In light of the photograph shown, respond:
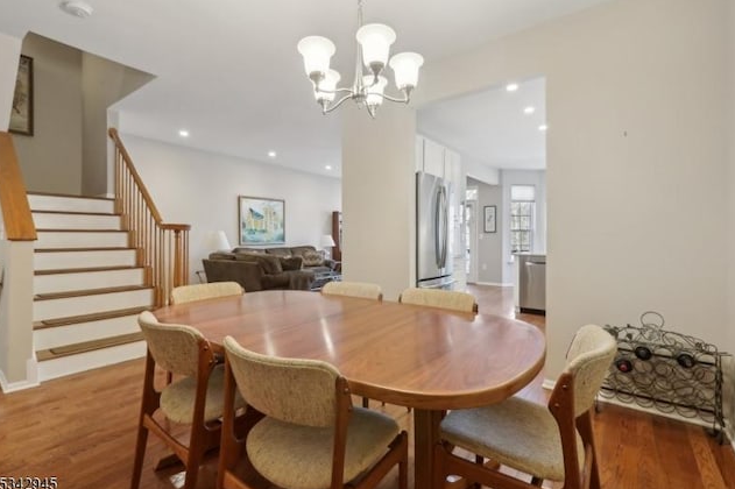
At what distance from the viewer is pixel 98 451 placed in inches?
73.7

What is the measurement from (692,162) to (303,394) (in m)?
2.51

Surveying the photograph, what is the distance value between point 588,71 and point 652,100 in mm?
445

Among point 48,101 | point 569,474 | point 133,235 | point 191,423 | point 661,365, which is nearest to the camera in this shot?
point 569,474

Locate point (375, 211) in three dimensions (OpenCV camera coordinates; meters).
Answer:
(0.08, -0.34, 3.70)

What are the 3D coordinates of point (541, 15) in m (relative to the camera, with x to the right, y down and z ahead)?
(1.21, -1.60, 2.53)

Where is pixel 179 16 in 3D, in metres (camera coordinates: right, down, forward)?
(-1.35, -1.63, 2.60)

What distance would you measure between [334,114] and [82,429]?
3.91 meters

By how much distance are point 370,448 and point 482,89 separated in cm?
281

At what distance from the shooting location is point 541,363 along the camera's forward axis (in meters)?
1.15

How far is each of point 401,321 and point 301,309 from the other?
0.59 metres

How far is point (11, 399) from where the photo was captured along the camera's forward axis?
242cm

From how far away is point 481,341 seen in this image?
134 cm

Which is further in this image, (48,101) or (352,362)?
(48,101)

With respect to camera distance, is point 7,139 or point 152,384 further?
point 7,139

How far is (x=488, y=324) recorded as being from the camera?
1.59m

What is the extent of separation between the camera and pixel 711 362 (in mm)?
2032

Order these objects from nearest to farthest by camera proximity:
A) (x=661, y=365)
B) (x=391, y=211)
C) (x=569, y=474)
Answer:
(x=569, y=474)
(x=661, y=365)
(x=391, y=211)

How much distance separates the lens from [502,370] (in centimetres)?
106

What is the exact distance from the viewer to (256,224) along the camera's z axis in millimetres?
7381

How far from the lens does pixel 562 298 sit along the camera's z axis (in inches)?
101

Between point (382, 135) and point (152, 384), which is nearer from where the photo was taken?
point (152, 384)

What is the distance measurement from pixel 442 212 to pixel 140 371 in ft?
10.9
